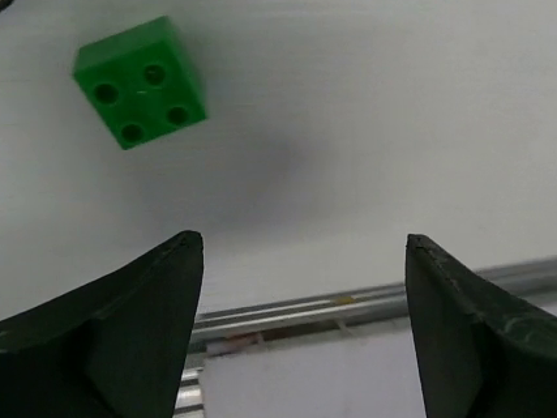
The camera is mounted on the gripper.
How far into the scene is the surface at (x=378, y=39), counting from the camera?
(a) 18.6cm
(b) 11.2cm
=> (a) 18.6cm
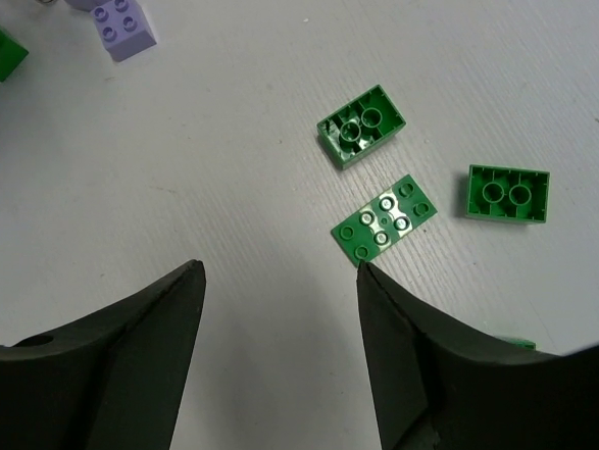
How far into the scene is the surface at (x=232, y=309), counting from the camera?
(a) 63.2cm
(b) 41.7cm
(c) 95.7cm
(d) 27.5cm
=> (d) 27.5cm
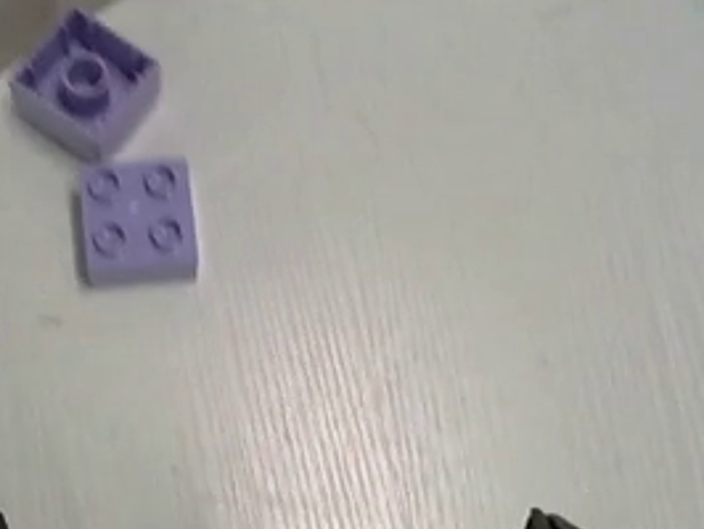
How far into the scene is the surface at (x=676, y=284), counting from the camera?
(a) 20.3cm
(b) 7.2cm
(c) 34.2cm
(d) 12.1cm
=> (c) 34.2cm
